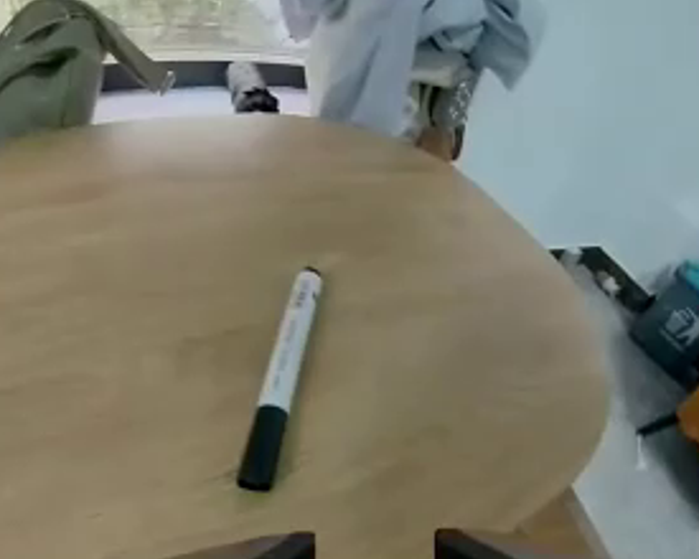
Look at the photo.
What's the camera's distance to point <496, 255>? (in cm)
=> 34.4 centimetres
What is the depth value of point <410, 97>? (in cm)
=> 56.6 centimetres
Which is closer to the camera if you compare point <156, 555> and point <92, 275>?
=> Point <156, 555>
From this vantage point, how far off is point <588, 458>? (in cm)
=> 19.8 centimetres
Point <301, 3>: less than 30 centimetres from camera? Return a boolean.
=> False
